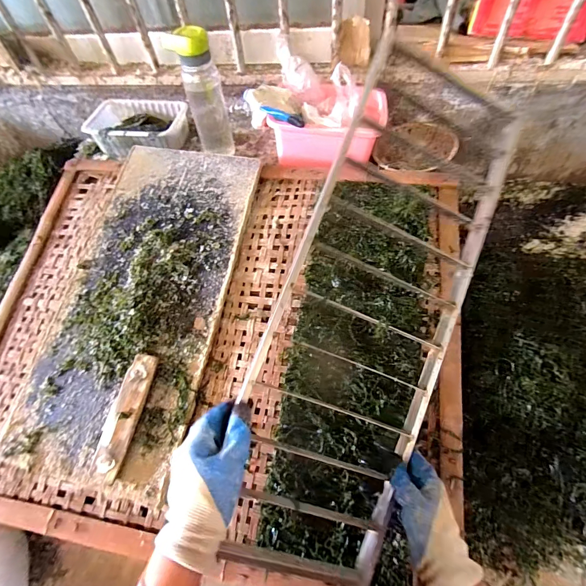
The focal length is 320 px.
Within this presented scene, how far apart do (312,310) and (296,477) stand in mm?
277

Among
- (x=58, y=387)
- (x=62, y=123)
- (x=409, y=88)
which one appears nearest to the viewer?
(x=58, y=387)

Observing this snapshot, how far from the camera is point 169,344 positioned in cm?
63.1

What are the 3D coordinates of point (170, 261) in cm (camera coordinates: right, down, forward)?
(-26.2, -6.6, 68.7)

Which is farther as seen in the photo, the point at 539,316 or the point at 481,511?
the point at 539,316

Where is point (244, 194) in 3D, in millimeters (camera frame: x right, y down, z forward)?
(-111, -224, 734)

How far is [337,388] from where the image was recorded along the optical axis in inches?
21.80

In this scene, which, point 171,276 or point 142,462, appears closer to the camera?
point 142,462

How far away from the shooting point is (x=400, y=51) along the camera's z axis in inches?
30.23

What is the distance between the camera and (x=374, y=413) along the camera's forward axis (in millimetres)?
530

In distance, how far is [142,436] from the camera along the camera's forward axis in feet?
1.89

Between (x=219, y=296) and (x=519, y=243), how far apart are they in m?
0.80

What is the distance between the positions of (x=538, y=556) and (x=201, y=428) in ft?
1.89

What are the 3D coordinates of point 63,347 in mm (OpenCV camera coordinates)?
(-466, 111, 653)

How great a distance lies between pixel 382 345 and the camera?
0.57 metres

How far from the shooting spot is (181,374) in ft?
1.99

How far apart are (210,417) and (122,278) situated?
45.8cm

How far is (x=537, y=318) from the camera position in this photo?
0.67 metres

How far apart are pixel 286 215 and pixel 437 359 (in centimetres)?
43.2

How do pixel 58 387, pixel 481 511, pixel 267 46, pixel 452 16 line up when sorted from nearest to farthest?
pixel 481 511, pixel 58 387, pixel 452 16, pixel 267 46

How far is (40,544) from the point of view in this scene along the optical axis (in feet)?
4.08

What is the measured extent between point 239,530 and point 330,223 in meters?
0.57

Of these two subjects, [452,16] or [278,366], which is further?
[452,16]
